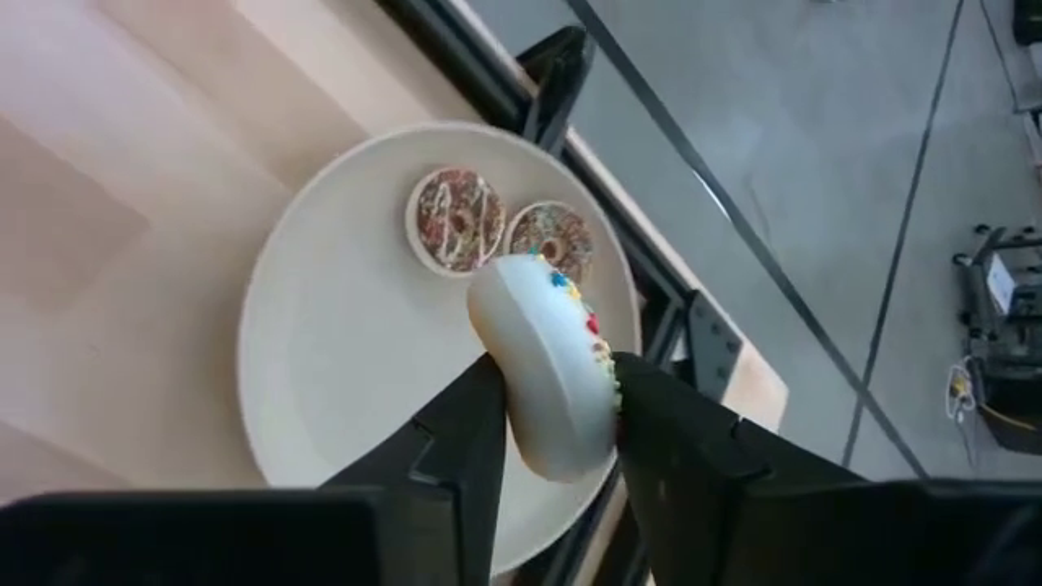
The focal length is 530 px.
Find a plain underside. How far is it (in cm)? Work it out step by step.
Position in the image: (508, 367)
Edges: (510, 254), (590, 469)
Span in the image = sqrt((590 - 510)^2 + (469 - 254)^2) = 229 px
True span: about 4.3 cm
Distance from the camera = focal length * true span / span in the image = 530 * 4.3 / 229 = 10.0 cm
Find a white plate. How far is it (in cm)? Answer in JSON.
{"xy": [326, 375], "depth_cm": 21.4}
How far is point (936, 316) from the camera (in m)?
3.033
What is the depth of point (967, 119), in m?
3.488
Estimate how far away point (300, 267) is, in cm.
20.8
